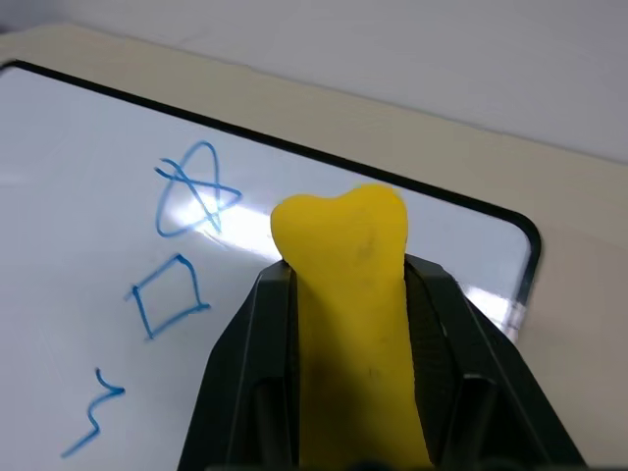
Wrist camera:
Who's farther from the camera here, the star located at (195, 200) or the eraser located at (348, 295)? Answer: star
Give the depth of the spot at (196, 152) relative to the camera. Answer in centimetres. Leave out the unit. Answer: 18.7
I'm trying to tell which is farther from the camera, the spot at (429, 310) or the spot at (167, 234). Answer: spot at (167, 234)
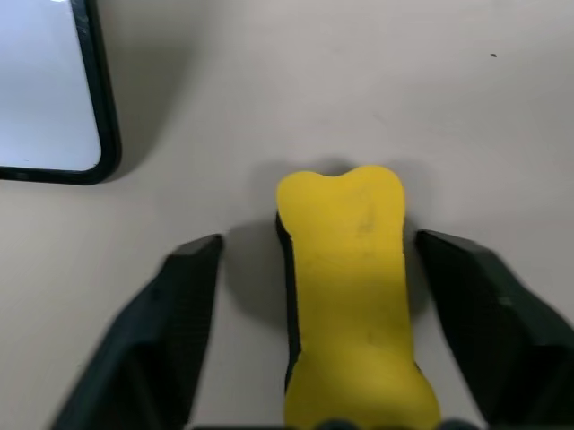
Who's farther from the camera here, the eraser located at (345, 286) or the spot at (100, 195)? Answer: spot at (100, 195)
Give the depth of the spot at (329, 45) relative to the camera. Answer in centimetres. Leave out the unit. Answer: 11.0
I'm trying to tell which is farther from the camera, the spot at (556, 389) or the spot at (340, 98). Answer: spot at (340, 98)
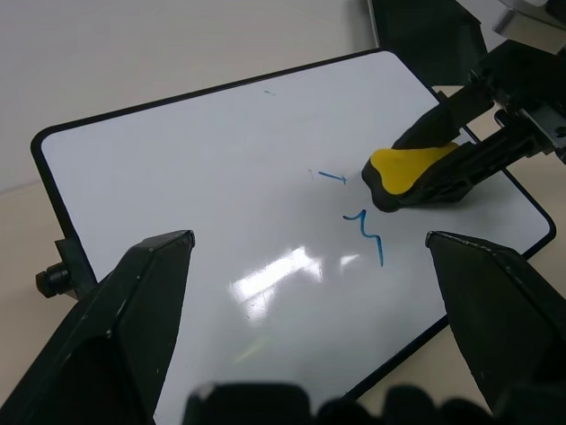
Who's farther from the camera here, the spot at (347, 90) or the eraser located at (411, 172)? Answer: spot at (347, 90)
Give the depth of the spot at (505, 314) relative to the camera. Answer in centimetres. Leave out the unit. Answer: 7.1
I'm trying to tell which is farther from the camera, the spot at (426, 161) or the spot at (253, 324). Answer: spot at (426, 161)
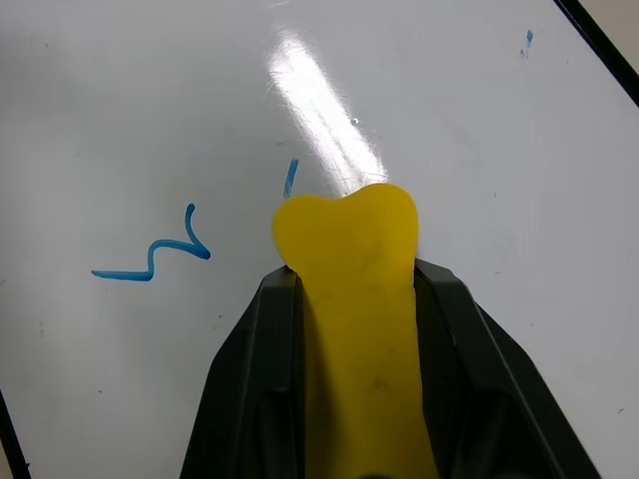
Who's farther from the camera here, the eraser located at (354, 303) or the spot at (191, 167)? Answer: spot at (191, 167)
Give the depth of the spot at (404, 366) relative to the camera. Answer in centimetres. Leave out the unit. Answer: 8.5
